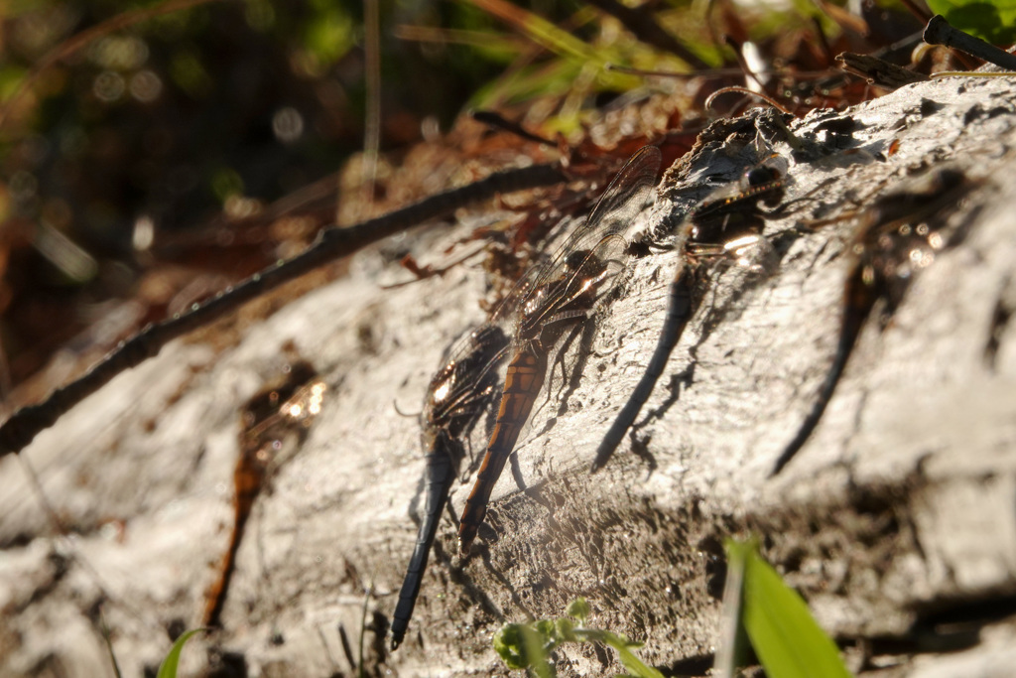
Estimate depth: pixel (481, 411). Answer: 100 millimetres.
in the picture how much farther away the dragonfly at (559, 314) is than pixel (798, 423) Answer: 24 millimetres.
By how much does the camera's distance to pixel (533, 328) exceed its distance to pixel (969, 216)? Answer: 27 millimetres.
how far is pixel (481, 411) from the dragonfly at (559, 314) in real life Answer: 13 millimetres.
